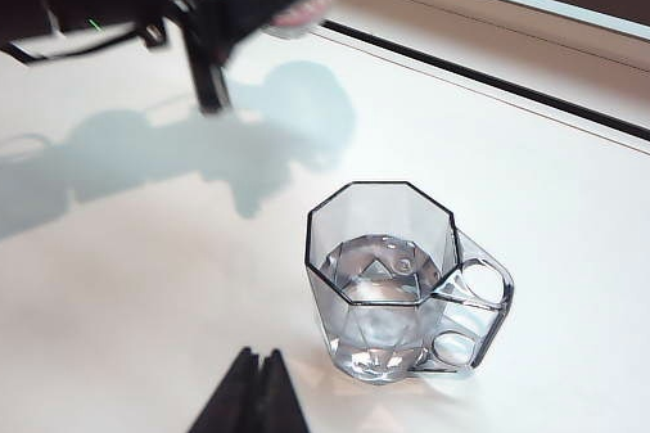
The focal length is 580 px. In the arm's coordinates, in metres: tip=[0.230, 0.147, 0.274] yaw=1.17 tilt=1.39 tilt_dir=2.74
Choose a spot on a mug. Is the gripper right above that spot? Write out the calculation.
Mug: pixel (382, 278)
Spot straight below the gripper: below the image
Error right in the image ≈ 0.045 m
Error up in the image ≈ 0.174 m
Image right, in the arm's axes = (cos(yaw), sin(yaw)) = (cos(1.17), sin(1.17)) = (0.390, 0.921)
Image up, in the arm's axes = (-sin(yaw), cos(yaw)) = (-0.921, 0.390)
Move = error right × image right + error up × image up = 0.045 × (0.390, 0.921) + 0.174 × (-0.921, 0.390) = (-0.143, 0.109) m
New position = tip + move = (0.230, 0.147) + (-0.143, 0.109) = (0.087, 0.256) m
Length of the move = √((-0.143)² + 0.109²) = 0.180 m
Lined up (within 0.02 m)? 0.180 ≥ 0.02, so no
